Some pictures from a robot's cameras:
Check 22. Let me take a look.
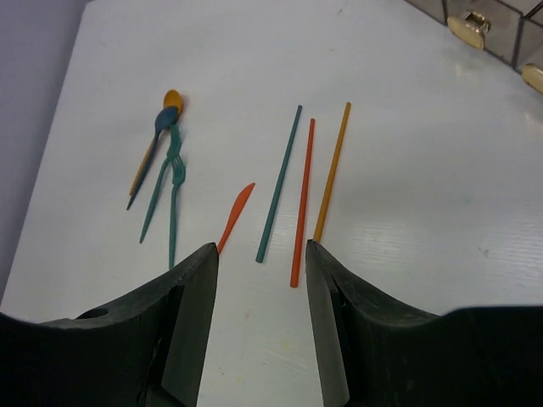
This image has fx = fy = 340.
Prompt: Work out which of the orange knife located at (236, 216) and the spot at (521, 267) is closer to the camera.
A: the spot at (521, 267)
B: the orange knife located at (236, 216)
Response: A

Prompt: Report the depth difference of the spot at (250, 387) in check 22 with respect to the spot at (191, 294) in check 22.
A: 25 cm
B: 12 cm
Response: A

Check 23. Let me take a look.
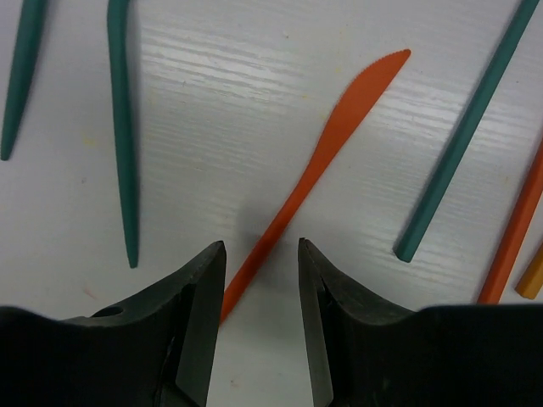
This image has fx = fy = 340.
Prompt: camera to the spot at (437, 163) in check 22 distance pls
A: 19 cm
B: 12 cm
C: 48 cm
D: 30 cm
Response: D

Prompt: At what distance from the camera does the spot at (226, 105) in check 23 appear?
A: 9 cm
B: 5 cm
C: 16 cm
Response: C

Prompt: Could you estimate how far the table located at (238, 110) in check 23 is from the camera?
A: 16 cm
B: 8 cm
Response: A

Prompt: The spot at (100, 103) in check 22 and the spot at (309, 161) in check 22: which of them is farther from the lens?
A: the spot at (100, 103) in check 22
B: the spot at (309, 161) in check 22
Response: A

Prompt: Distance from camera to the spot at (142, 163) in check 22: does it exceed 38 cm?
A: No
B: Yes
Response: B

